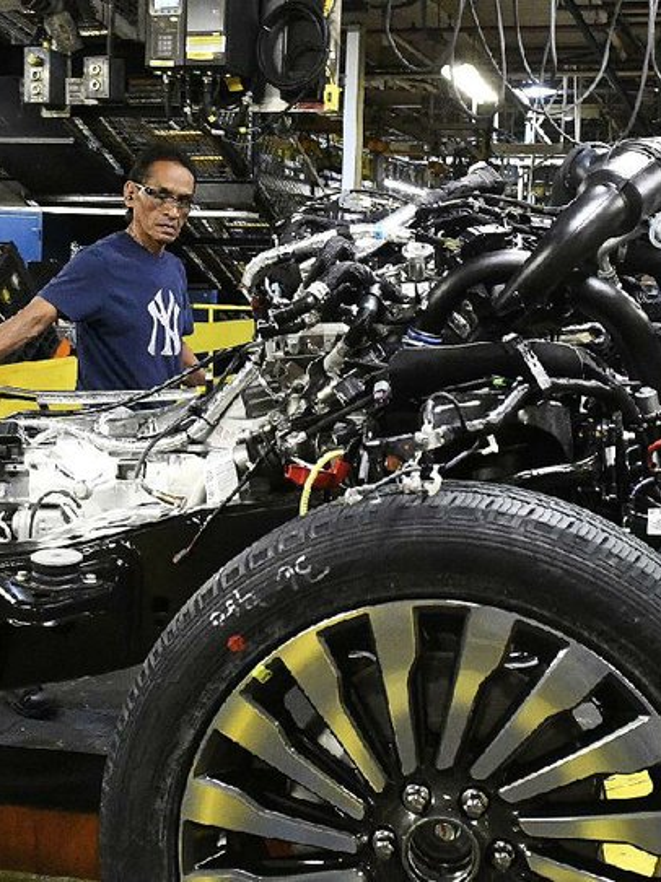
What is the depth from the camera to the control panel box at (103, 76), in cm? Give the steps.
Edges: (103, 55), (103, 102)
Actual size parallel to the image plane ≈ 27.2 cm
Size in the image = 102 − 55 = 47 px
Focal length ≈ 1020 px
Depth = focal length × actual size / size in the image = 1020 × 27.2 / 47 = 590.3 cm
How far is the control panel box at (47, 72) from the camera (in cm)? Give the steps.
Edges: (44, 46), (44, 107)
Actual size parallel to the image plane ≈ 34.6 cm
Size in the image = 107 − 46 = 61 px
Depth = focal length × actual size / size in the image = 1020 × 34.6 / 61 = 578.6 cm
